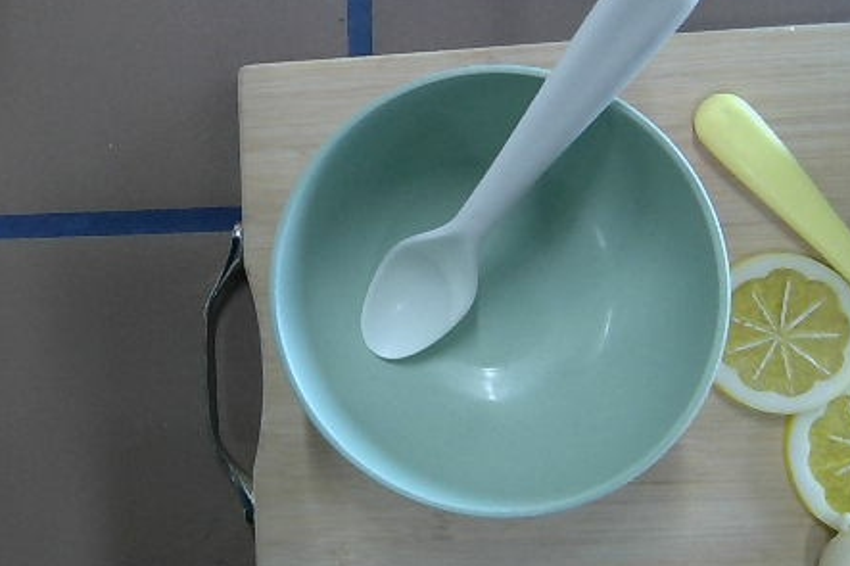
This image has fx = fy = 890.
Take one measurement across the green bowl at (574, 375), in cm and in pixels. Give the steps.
Real span ≈ 13.6 cm
Opposite edges: (500, 68), (500, 517)
Span in pixels = 517 - 68 = 449 px
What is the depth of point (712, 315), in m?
0.261
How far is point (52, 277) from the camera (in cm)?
37.2
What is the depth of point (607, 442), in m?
0.275
